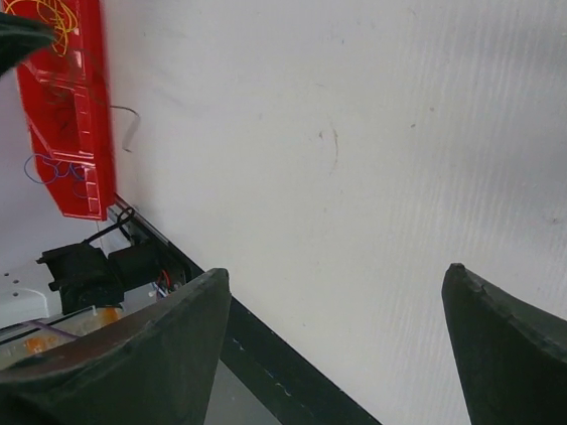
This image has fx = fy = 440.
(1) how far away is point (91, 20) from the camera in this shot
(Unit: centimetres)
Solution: The camera is 59.6 cm from point (91, 20).
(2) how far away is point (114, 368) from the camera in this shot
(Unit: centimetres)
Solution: The camera is 7.7 cm from point (114, 368).
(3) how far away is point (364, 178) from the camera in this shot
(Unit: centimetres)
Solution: The camera is 30.6 cm from point (364, 178).
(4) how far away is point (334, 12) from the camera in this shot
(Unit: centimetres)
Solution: The camera is 28.6 cm from point (334, 12).
